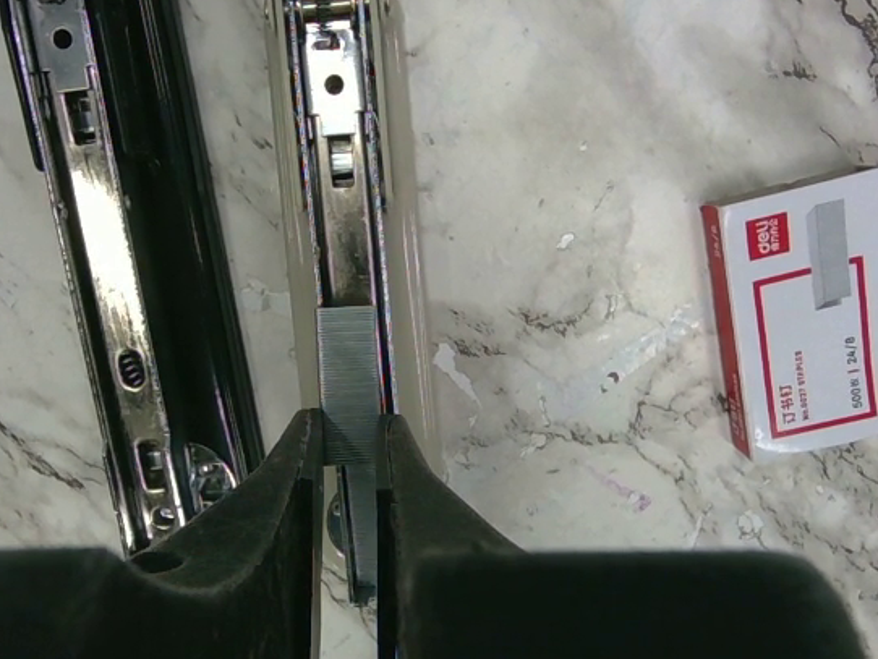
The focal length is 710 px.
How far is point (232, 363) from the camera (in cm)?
18.3
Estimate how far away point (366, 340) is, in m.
0.153
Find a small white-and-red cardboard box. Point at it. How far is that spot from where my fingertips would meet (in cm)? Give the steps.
Where the fingertips would meet: pixel (358, 428), depth: about 14.9 cm
Small white-and-red cardboard box: pixel (796, 237), depth: about 16.8 cm
Ahead = object depth - fingertip depth = 16.8 - 14.9 = 1.9 cm
Right of the fingertips: about 10.5 cm
Down from the fingertips: about -4.3 cm
Total distance = sqrt(ahead^2 + right^2 + down^2) = sqrt(1.9^2 + 10.5^2 + (-4.3)^2) = 11.5 cm
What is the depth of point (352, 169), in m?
0.147
